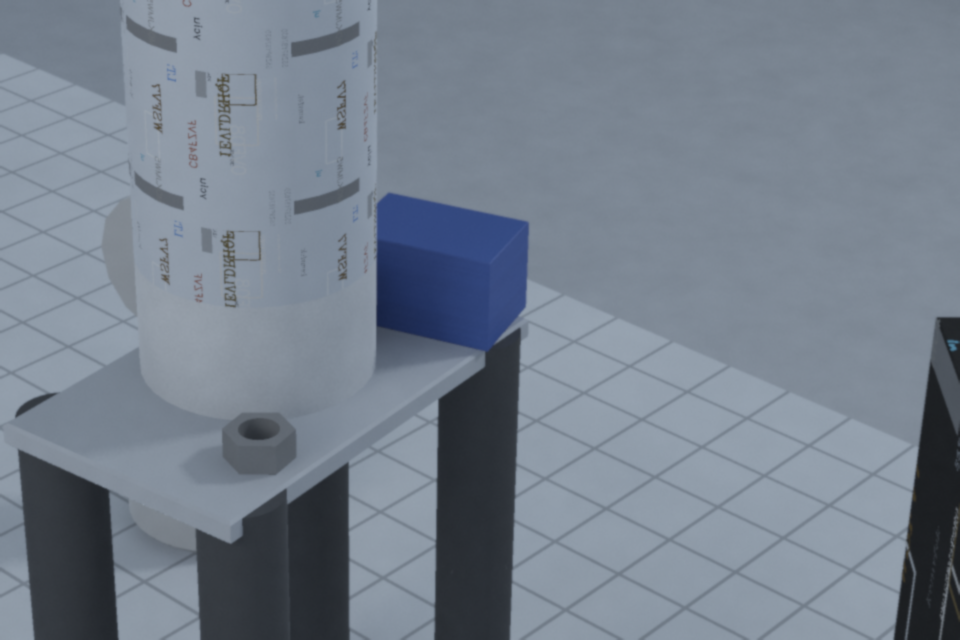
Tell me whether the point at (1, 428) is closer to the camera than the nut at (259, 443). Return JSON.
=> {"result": false}
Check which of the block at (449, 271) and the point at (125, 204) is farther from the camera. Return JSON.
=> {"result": "point at (125, 204)"}
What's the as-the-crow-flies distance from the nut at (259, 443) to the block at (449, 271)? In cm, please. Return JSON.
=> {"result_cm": 9.9}
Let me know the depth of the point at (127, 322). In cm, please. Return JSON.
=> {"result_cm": 115.0}
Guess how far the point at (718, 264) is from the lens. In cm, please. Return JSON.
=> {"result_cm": 287.5}
